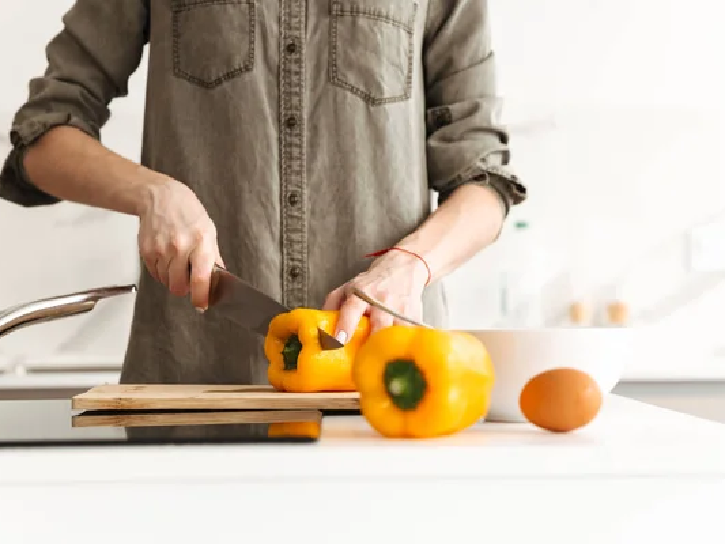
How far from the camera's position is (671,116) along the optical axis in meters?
2.73

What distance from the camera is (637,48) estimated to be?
275cm

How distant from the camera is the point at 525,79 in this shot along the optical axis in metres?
2.72

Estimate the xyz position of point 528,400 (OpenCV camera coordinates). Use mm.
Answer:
(118, 91, 680)

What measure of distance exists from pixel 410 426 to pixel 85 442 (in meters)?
0.22

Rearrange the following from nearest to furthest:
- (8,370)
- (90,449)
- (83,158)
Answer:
(90,449) → (83,158) → (8,370)

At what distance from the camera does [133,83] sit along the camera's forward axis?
8.68ft

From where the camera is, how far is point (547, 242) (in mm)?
2686

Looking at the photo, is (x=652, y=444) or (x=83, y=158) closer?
(x=652, y=444)

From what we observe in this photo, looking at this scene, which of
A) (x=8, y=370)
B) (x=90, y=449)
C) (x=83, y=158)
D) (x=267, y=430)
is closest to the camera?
(x=90, y=449)

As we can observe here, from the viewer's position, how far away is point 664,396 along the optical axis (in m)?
2.33

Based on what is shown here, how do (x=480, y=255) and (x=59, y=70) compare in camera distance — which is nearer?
(x=59, y=70)

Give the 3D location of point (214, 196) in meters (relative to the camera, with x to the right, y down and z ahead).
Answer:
(-0.20, -0.10, 1.31)

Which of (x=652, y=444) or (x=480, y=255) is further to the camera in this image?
(x=480, y=255)

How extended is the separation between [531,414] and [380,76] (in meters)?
0.74

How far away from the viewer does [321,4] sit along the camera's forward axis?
131cm

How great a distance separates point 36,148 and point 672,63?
6.72 ft

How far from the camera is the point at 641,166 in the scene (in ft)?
8.88

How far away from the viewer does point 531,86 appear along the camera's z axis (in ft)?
8.94

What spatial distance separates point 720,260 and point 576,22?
79 centimetres

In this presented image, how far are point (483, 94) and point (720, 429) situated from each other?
74cm

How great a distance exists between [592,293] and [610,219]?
0.70 ft

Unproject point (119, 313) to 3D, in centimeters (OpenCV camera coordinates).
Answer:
(-67, 11, 260)
